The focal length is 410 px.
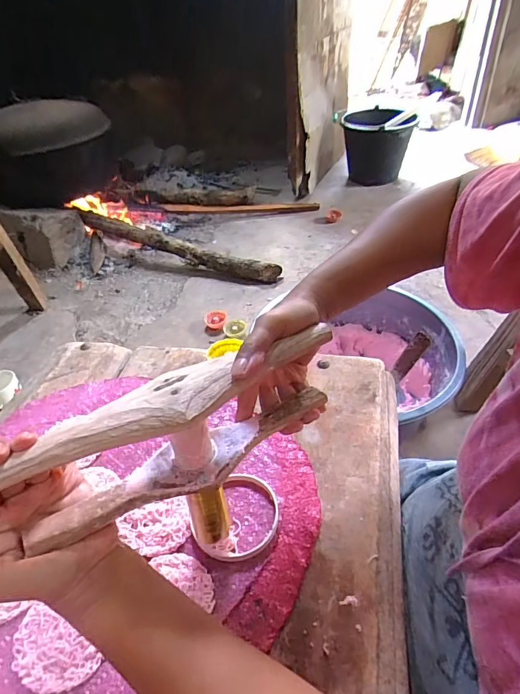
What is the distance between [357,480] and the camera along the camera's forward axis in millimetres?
443

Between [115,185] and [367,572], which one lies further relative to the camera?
[115,185]

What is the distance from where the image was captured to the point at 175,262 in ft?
4.820

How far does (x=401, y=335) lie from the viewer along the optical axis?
3.169 feet

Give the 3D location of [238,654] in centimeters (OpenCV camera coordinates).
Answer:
(-1.4, 20.3, 26.8)

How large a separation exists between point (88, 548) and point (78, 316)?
1.101 metres

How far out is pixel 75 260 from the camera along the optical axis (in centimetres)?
149.8

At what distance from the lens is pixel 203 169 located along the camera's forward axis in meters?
2.015

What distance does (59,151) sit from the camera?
1.385m

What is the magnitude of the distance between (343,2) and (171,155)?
0.898 metres

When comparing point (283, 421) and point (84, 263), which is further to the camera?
point (84, 263)

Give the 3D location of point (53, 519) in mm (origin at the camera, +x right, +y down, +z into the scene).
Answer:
(-153, 128, 301)

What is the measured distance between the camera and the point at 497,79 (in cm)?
213.3

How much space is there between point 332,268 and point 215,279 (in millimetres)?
978

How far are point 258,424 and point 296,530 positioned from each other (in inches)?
4.76

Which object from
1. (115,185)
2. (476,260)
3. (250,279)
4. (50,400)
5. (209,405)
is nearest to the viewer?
(209,405)

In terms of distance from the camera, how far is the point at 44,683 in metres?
0.317

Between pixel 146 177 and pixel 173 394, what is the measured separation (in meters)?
1.712

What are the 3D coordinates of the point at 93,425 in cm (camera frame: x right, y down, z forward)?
(-11.8, 5.5, 28.7)

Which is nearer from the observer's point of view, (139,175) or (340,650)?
(340,650)

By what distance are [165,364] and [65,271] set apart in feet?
3.493

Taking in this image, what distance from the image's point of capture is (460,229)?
1.279 feet

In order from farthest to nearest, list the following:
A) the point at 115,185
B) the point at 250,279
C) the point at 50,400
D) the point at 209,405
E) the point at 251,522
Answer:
the point at 115,185 > the point at 250,279 > the point at 50,400 > the point at 251,522 > the point at 209,405
